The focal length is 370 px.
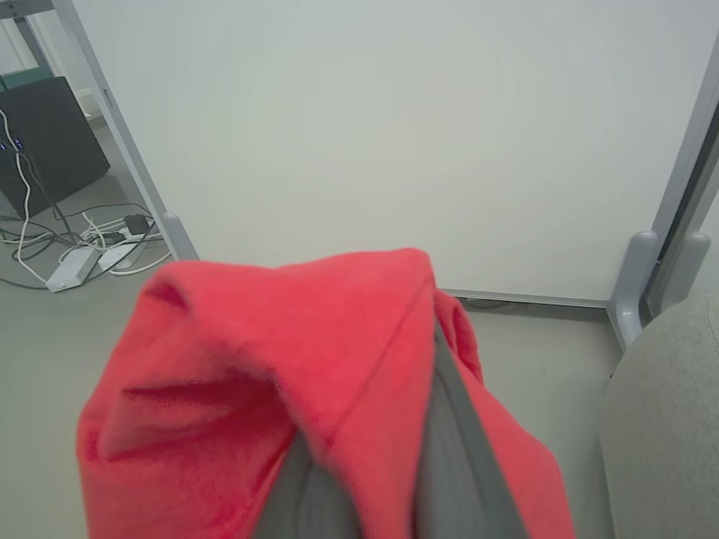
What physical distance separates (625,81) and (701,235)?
0.302 meters

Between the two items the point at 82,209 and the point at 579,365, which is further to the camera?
the point at 82,209

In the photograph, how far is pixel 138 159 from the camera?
0.792 m

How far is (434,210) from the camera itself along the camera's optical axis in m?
0.662

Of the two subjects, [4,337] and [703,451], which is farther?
[4,337]

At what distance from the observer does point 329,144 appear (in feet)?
2.108

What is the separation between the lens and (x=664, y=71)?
1.411 feet

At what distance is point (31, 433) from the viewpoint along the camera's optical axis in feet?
2.415

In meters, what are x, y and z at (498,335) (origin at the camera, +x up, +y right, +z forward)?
(-0.138, 0.294, 0.752)

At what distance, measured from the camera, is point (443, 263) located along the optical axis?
0.728 metres

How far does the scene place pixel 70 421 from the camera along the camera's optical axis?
743mm

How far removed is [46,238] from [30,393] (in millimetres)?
811

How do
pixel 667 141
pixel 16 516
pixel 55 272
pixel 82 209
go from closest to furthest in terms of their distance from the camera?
pixel 667 141, pixel 16 516, pixel 55 272, pixel 82 209

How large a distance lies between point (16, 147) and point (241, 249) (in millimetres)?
1265

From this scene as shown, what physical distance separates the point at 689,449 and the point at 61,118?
7.304 feet

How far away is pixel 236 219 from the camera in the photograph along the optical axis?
0.819 metres

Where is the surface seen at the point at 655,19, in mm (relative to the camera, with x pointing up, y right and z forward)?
(313, 368, 403)

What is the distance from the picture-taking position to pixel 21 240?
55.17 inches

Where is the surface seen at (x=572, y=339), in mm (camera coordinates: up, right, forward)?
(-144, 437, 712)

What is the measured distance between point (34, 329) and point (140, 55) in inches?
30.86

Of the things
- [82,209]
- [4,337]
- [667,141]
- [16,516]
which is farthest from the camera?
[82,209]

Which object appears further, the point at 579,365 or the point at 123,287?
the point at 123,287

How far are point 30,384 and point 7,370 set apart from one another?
4.31 inches
